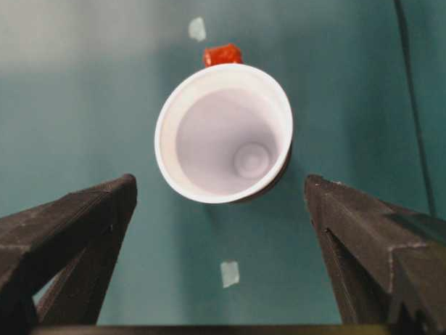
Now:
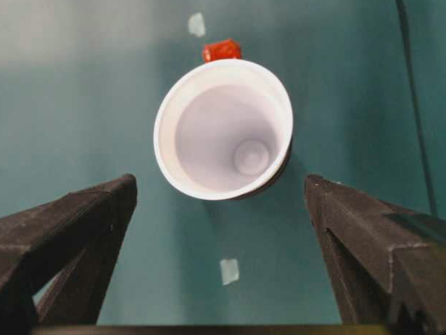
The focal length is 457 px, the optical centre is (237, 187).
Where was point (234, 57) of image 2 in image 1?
[234, 62]
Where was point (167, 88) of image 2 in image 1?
[168, 92]
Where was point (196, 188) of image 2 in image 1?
[196, 191]
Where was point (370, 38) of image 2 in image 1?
[369, 43]
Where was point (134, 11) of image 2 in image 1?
[136, 15]
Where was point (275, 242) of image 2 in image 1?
[275, 244]
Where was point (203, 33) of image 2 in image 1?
[204, 37]
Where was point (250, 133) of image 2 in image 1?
[250, 136]
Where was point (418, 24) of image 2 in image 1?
[416, 29]
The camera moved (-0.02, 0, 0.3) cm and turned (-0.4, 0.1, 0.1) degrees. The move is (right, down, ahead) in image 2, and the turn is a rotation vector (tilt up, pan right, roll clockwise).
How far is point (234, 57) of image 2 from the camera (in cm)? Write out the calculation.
Match in image 1: (234, 62)
Lens distortion: small
Corrected for the turn = (234, 62) rotated by (0.4, -0.1, -0.1) degrees = (233, 59)
Disparity in y = 59 - 57 = 2 px, too small to triangulate
Depth by eye ≈ 26.6 cm
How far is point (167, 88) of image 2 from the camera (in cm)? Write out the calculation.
Match in image 1: (168, 92)
Lens distortion: small
Corrected for the turn = (168, 92) rotated by (0.4, -0.1, -0.1) degrees = (167, 89)
Disparity in y = 89 - 88 = 1 px, too small to triangulate
Depth by eye ≈ 33.0 cm
